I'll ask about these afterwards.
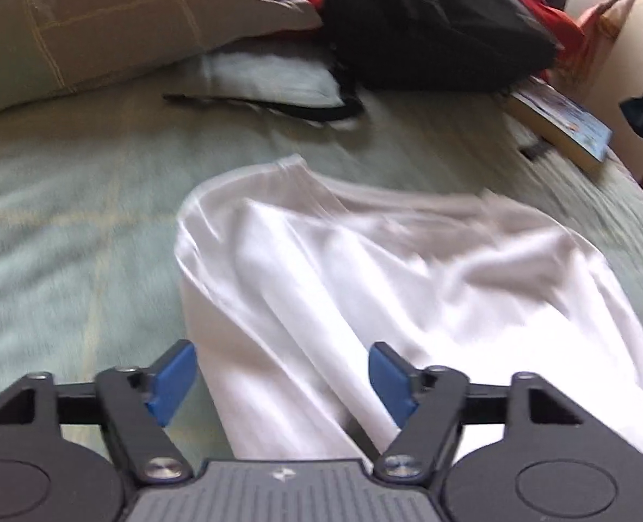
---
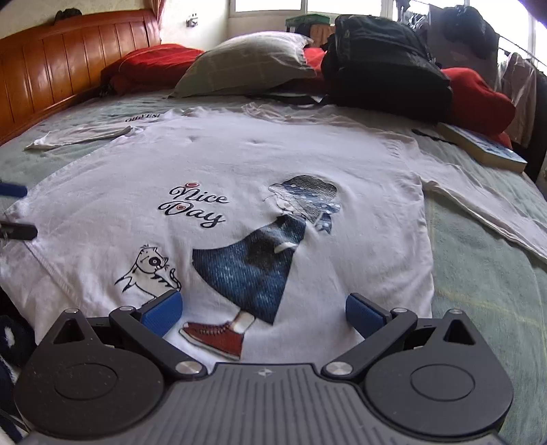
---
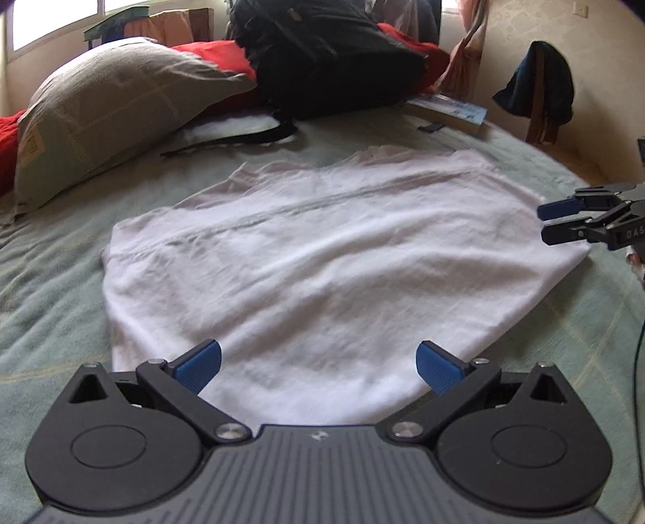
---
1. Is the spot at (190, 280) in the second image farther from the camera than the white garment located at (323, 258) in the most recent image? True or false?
False
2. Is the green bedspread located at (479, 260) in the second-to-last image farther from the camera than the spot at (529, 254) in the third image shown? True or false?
False
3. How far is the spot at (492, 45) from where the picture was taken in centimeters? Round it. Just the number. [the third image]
120
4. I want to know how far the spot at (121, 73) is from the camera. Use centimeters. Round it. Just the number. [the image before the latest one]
86
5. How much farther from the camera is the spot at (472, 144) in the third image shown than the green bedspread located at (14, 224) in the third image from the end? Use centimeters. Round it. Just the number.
26
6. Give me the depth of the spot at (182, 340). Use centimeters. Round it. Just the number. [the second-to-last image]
13
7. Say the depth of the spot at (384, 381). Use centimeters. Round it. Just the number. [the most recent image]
15
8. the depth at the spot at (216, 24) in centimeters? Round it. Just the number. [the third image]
121
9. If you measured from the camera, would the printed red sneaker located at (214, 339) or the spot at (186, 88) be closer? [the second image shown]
printed red sneaker located at (214, 339)
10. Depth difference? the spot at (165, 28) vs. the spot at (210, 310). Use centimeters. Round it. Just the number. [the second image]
125
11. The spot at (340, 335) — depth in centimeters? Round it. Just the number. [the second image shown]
13
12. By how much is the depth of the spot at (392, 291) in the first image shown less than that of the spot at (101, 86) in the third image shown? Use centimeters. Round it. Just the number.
6
